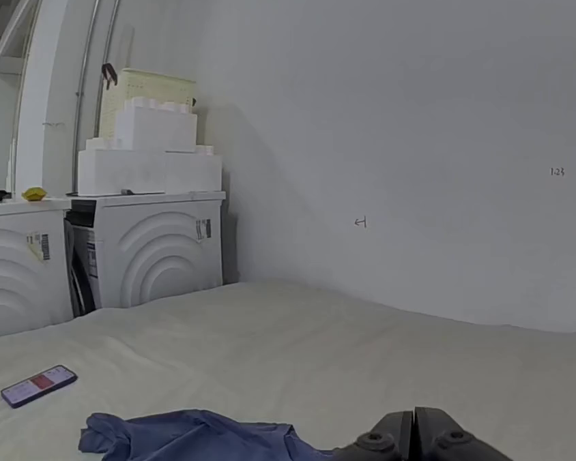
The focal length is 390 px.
Can you tell how far the spot at column 424, row 288 is from the camera?
(A) 1188 millimeters
(B) 2315 millimeters
(C) 610 millimeters
(D) 313 millimeters

(A) 1188 millimeters

Find out if the spot at column 418, row 332 is farther than 2000 millimeters from the camera
(A) No
(B) Yes

(A) No

From the camera, how far is the spot at column 232, row 226?
(A) 7242 millimeters
(B) 1783 millimeters
(C) 3593 millimeters

(B) 1783 millimeters

Length of the straight line joining the spot at column 232, row 226 and the spot at column 500, row 1?
(A) 2507 millimeters
(B) 1399 millimeters

(B) 1399 millimeters

